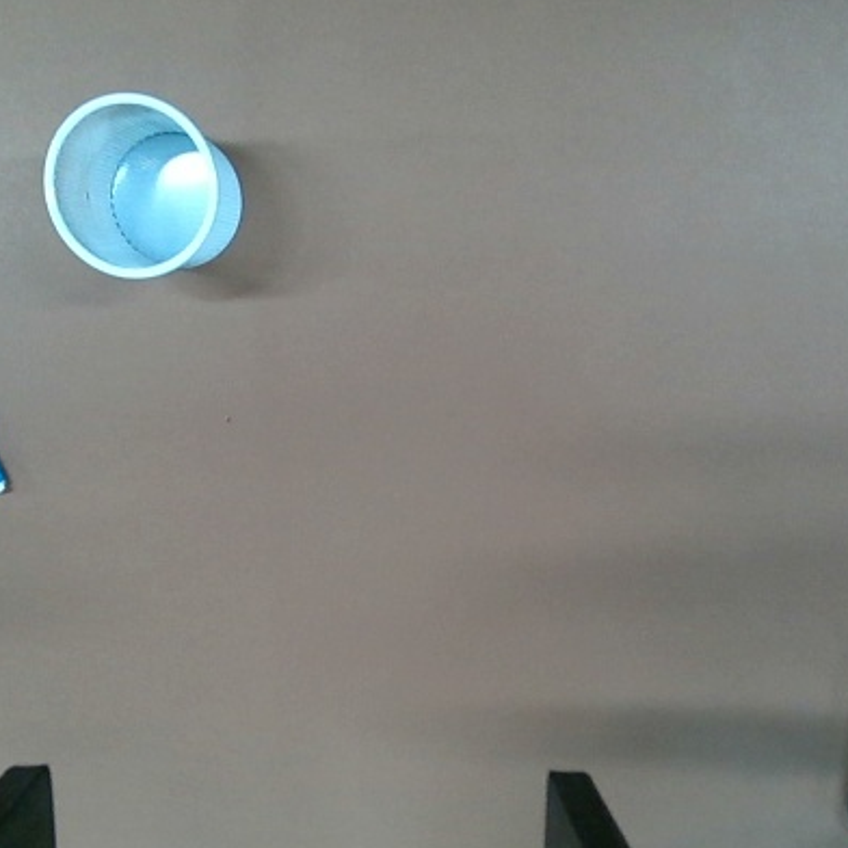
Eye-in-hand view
**What's the horizontal offset of the cup at (146, 202) from the tool tip in this view?**
Left by 4.7 inches

**Ignoring left-right and up-down, how far ahead of the fingers along the gripper's axis is the cup at (146, 202)?**
About 14.8 inches

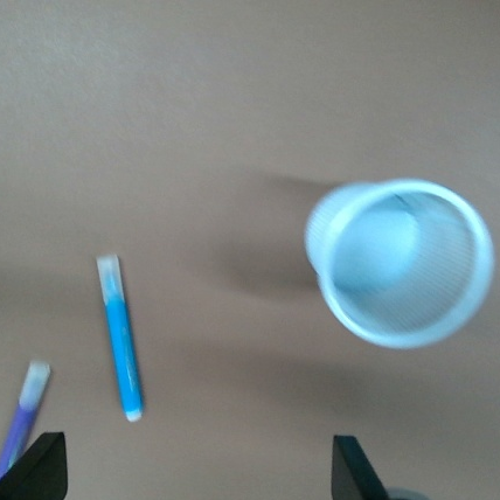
**What's the horizontal offset of the blue marker at (118, 321) from the tool tip in this view?**
Left by 3.0 inches

**Ignoring left-right and up-down, how far ahead of the fingers along the gripper's axis is the blue marker at (118, 321)?**
About 7.3 inches

